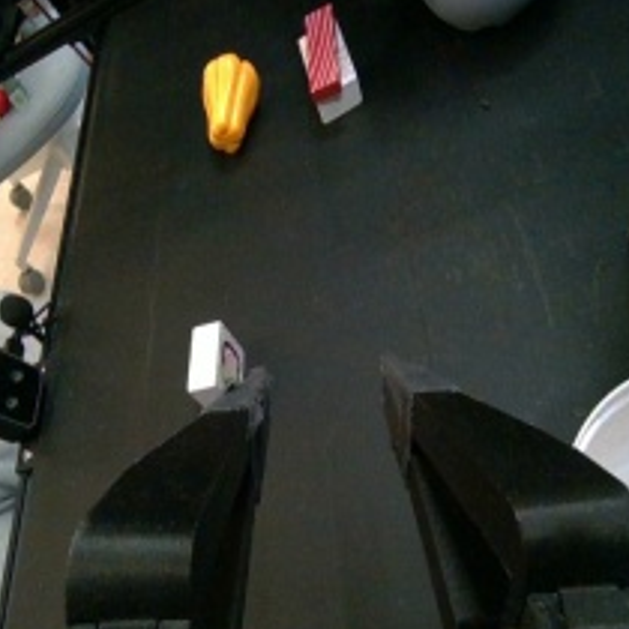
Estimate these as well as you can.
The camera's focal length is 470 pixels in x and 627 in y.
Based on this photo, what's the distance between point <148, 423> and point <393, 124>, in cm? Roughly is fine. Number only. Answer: 28
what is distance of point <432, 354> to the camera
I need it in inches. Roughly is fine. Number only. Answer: 12
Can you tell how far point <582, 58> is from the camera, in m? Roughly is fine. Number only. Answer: 0.36
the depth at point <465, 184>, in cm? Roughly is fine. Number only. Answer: 35
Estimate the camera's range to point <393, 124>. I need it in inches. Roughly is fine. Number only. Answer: 16
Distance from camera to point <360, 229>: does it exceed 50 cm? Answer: Nope
